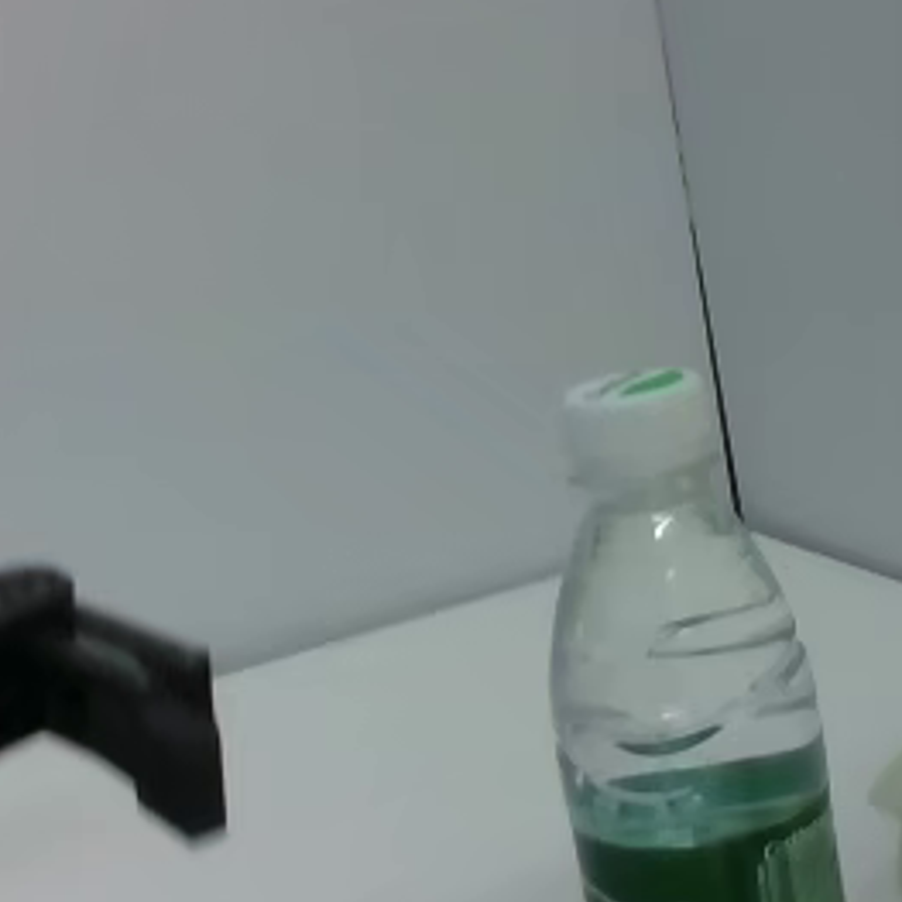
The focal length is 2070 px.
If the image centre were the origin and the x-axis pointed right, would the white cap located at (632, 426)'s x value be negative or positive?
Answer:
Positive
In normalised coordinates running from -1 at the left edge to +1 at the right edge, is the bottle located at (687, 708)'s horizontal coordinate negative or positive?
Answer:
Positive
